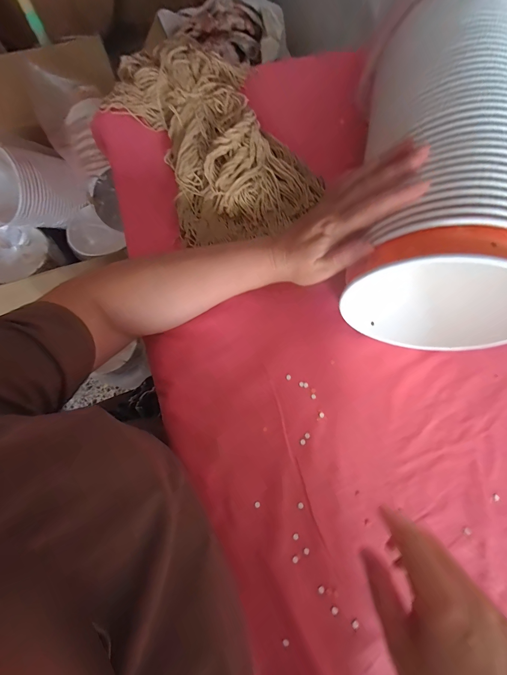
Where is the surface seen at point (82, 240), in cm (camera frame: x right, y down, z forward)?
(-42.8, -24.4, 74.7)

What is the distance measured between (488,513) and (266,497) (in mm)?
223

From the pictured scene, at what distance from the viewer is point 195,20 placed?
0.85m

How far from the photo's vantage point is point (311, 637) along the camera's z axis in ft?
0.88

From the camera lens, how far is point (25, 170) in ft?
2.20

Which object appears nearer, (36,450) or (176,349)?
(36,450)

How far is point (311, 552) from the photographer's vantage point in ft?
0.94

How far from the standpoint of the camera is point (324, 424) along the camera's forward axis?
1.060ft

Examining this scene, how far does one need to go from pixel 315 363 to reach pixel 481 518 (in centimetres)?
22.2

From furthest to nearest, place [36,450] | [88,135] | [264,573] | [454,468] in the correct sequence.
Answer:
[88,135], [454,468], [264,573], [36,450]

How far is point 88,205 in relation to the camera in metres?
0.77

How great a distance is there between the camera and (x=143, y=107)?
429mm

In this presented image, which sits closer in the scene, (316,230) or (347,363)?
(316,230)

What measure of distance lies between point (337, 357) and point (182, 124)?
14.10 inches

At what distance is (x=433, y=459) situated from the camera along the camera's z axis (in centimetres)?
31.4

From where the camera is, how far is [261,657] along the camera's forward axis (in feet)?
0.85

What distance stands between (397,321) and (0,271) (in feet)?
2.92

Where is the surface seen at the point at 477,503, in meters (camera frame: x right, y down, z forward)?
(0.227, 0.168, 0.302)

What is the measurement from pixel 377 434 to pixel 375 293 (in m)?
0.16

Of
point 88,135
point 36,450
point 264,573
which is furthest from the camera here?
point 88,135

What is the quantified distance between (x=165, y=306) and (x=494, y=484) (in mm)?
385

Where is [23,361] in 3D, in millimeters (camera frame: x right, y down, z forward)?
(-174, 18, 226)

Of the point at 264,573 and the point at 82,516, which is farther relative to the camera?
the point at 264,573
